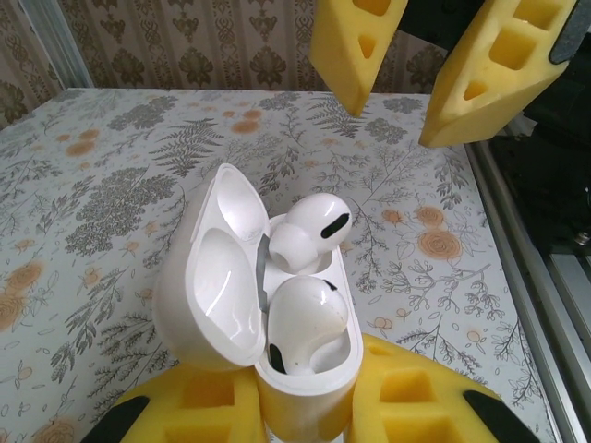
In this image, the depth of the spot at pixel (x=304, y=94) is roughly 0.611 metres.
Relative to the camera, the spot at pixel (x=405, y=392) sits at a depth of 0.070 metres.
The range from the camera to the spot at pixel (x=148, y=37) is 0.657 metres.
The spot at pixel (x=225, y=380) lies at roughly 0.069 metres from the camera.
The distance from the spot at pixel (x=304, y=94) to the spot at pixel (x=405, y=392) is 0.596 metres.
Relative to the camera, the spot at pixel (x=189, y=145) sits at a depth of 0.505 metres.
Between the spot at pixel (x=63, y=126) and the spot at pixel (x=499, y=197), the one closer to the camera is the spot at pixel (x=499, y=197).
